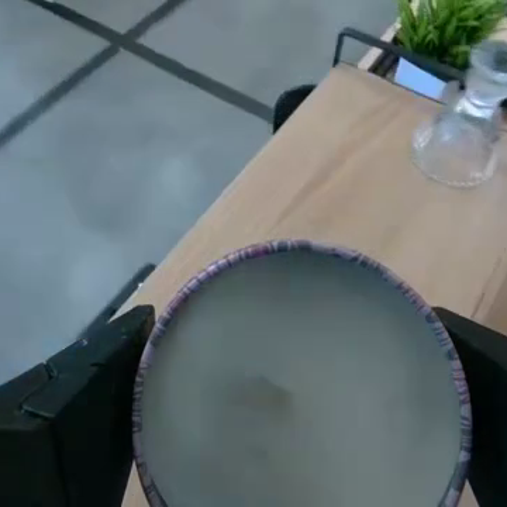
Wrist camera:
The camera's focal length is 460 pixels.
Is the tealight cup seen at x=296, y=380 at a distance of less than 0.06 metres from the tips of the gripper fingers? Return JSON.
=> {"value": true}
